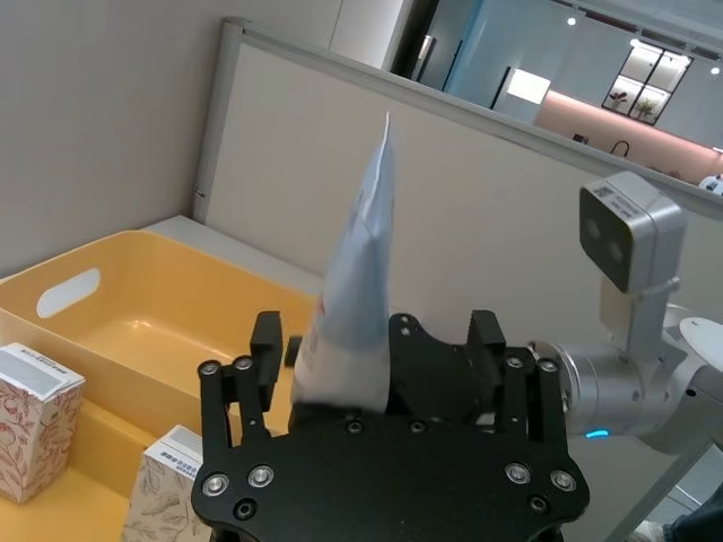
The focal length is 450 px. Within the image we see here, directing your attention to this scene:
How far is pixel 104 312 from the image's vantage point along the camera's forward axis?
48.4 centimetres

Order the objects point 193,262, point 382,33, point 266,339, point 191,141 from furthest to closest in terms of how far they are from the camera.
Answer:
point 382,33 → point 191,141 → point 193,262 → point 266,339

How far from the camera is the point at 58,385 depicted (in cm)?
30.6

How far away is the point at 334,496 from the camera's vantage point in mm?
113

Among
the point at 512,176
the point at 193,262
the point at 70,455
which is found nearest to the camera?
the point at 70,455

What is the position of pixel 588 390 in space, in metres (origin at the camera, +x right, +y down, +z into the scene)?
(0.125, 0.065, 0.243)

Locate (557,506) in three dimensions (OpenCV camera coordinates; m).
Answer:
(0.050, 0.060, 0.113)

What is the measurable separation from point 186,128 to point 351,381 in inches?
26.31

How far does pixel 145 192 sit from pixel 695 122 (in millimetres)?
3680

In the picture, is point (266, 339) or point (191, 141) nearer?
point (266, 339)

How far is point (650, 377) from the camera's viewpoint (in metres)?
0.250

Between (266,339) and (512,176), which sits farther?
(512,176)

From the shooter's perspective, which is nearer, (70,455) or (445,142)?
(70,455)

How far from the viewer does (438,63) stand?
3.235m

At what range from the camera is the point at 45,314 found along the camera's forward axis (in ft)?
1.322

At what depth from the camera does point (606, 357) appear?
0.257 meters

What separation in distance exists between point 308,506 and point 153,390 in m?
0.253

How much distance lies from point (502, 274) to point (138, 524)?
0.550m

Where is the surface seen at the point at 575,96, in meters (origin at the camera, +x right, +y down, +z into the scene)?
(1.543, -1.265, 3.168)

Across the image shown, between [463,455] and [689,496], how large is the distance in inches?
81.64

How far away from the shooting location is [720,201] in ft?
1.869

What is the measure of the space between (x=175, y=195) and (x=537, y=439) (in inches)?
30.01

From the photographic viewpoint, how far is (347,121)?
67.1 centimetres
